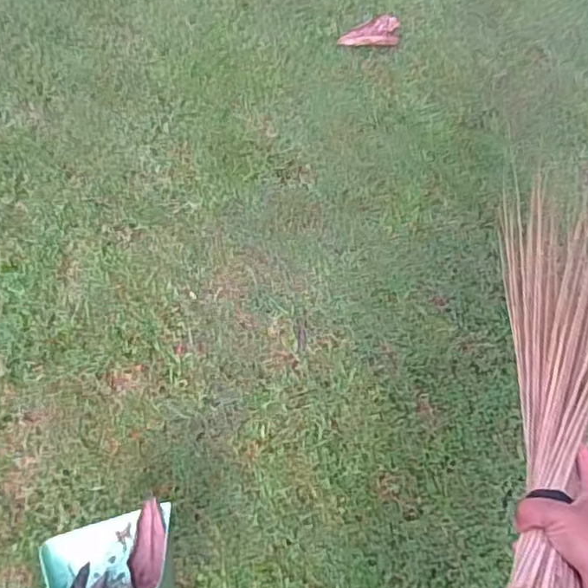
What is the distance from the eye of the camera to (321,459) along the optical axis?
118.8 cm

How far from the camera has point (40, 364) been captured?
131.8cm

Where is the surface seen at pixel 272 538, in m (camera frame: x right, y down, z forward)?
(-0.043, 0.472, 1.138)

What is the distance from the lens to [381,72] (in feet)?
5.360

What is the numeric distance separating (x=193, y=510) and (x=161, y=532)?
16.9 centimetres

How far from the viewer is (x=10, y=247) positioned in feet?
4.768

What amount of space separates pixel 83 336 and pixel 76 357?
0.165 feet

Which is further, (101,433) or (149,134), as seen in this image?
(149,134)

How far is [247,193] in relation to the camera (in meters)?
1.489

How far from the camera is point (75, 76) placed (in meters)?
1.703

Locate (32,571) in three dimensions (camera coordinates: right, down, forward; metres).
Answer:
(-0.507, 0.538, 1.129)

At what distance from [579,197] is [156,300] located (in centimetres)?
104.0

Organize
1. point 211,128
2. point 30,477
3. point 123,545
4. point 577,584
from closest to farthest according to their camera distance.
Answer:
point 577,584, point 123,545, point 30,477, point 211,128

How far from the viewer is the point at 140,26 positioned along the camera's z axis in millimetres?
1797

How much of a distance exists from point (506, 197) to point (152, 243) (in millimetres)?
862

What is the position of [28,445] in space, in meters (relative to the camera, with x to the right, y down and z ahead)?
(-0.569, 0.324, 1.246)

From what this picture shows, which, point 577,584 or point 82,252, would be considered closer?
point 577,584

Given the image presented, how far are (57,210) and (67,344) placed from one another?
377 mm

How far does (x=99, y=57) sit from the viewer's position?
5.707 feet

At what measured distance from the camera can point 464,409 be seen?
1.205 m

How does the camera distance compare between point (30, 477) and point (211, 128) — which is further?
point (211, 128)

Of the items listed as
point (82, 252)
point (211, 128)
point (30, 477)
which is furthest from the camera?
point (211, 128)

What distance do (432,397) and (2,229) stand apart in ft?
3.660
